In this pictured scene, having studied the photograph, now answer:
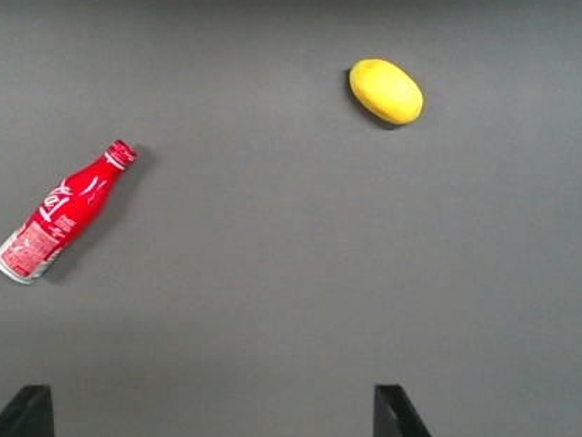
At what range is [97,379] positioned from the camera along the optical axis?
0.606 meters

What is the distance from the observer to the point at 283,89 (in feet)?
1.898

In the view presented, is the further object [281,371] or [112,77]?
[281,371]

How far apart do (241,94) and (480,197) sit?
0.273 metres

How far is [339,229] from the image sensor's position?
603mm

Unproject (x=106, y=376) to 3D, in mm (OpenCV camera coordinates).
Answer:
(-202, 174, 606)

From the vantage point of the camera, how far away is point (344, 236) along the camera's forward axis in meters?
0.605

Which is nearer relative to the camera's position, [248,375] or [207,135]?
[207,135]

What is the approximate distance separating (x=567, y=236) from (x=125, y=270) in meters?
0.471

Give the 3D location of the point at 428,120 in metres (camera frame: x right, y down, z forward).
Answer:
(0.142, -0.102, 0.595)

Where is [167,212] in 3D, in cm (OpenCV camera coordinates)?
(-13.0, -0.6, 58.5)

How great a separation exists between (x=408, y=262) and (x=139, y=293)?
0.290 metres

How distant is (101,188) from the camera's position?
0.532 metres

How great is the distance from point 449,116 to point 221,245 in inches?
10.74

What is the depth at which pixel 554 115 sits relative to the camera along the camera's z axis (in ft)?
1.993

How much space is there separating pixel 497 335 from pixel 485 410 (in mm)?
88

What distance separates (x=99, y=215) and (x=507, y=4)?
47.1 cm

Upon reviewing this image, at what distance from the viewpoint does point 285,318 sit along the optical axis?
2.014 feet

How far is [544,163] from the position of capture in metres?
0.612

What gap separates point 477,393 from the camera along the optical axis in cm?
64.8
